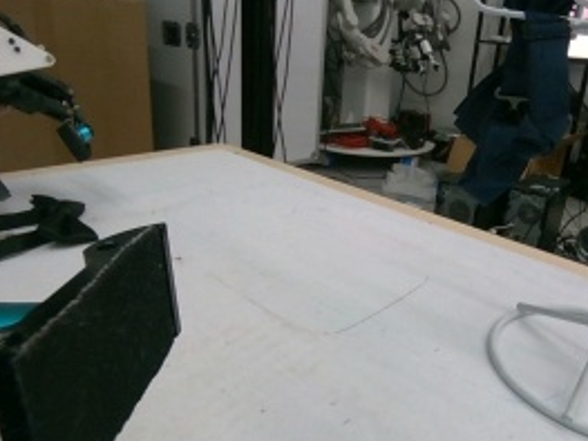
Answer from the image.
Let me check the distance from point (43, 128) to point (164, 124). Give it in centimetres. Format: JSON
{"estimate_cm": 73.0}
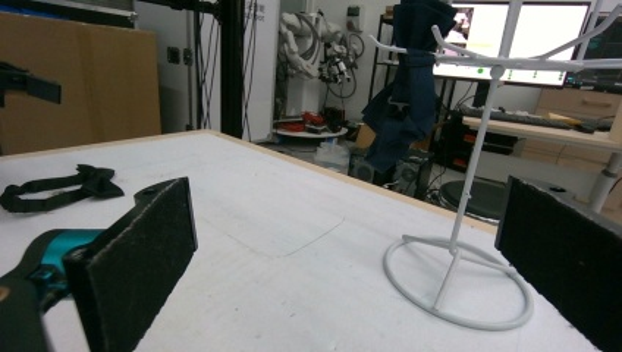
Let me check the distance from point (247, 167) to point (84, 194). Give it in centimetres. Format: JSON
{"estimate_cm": 23.8}
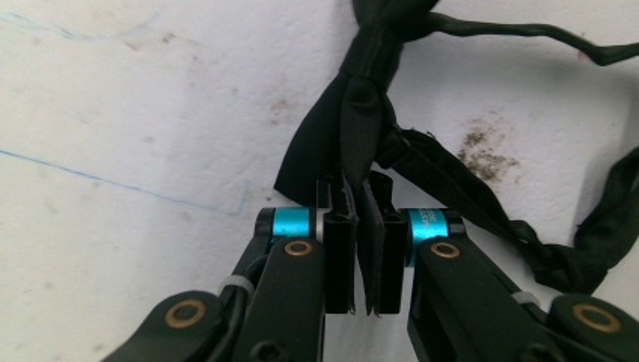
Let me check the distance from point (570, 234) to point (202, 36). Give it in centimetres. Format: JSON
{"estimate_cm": 15.6}
